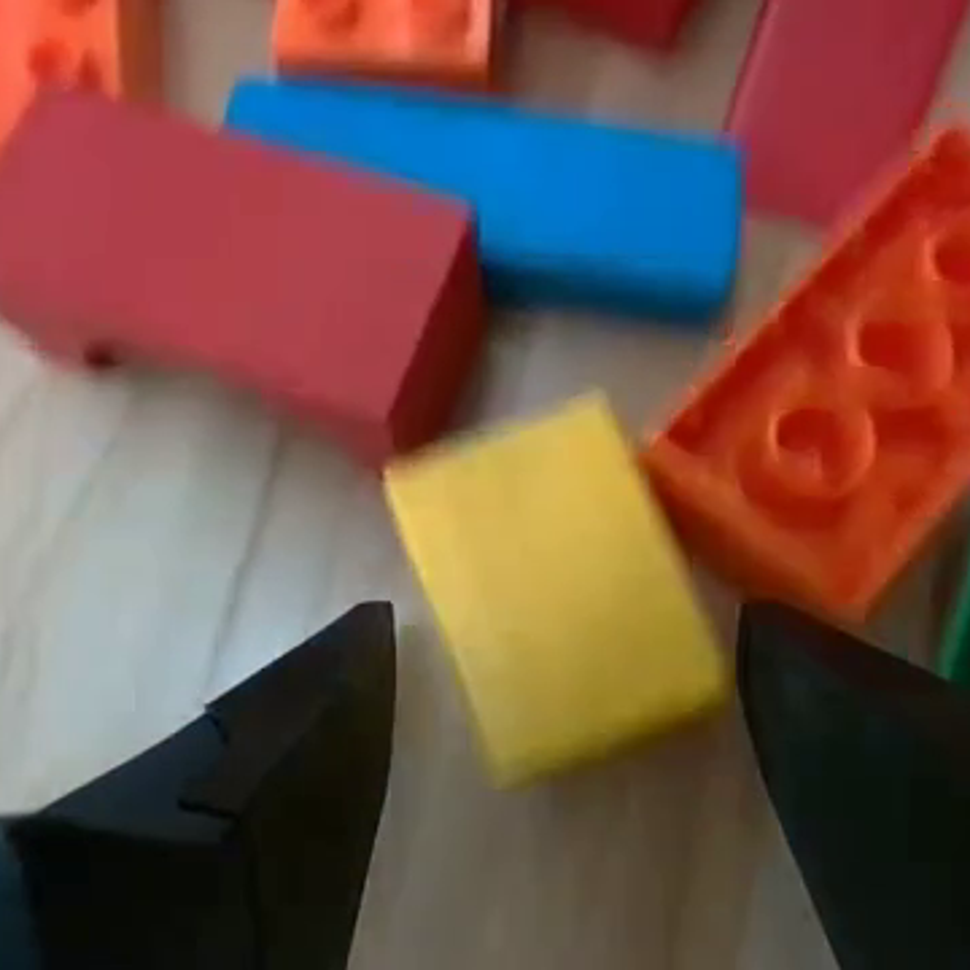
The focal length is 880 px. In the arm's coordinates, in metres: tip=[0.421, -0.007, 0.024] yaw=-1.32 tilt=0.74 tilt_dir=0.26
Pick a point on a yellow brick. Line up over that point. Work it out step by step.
Yellow brick: pixel (540, 542)
Where the gripper would land: (565, 644)
Error right in the picture ~ -0.004 m
Error up in the picture ~ 0.010 m
Picture right, in the arm's axes = (cos(yaw), sin(yaw)) = (cos(-1.32), sin(-1.32)) = (0.248, -0.969)
Picture up, in the arm's axes = (-sin(yaw), cos(yaw)) = (0.969, 0.248)
Move = error right * picture right + error up * picture up = -0.004 * (0.248, -0.969) + 0.010 * (0.969, 0.248) = (0.009, 0.006) m
New position = tip + move = (0.421, -0.007) + (0.009, 0.006) = (0.430, -0.001) m
Distance to move = sqrt(0.009**2 + 0.006**2) = 0.011 m
Lined up before moving (within 0.02 m)? 0.011 < 0.02, so yes
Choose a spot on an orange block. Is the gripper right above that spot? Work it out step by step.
Orange block: pixel (828, 443)
Where the gripper would land: (565, 644)
Error right in the picture ~ 0.033 m
Error up in the picture ~ 0.023 m
Picture right, in the arm's axes = (cos(yaw), sin(yaw)) = (cos(-1.32), sin(-1.32)) = (0.248, -0.969)
Picture up, in the arm's axes = (-sin(yaw), cos(yaw)) = (0.969, 0.248)
Move = error right * picture right + error up * picture up = 0.033 * (0.248, -0.969) + 0.023 * (0.969, 0.248) = (0.030, -0.026) m
New position = tip + move = (0.421, -0.007) + (0.030, -0.026) = (0.451, -0.033) m
Distance to move = sqrt(0.030**2 + (-0.026)**2) = 0.040 m
Lined up (within 0.02 m)? 0.040 >= 0.02, so no
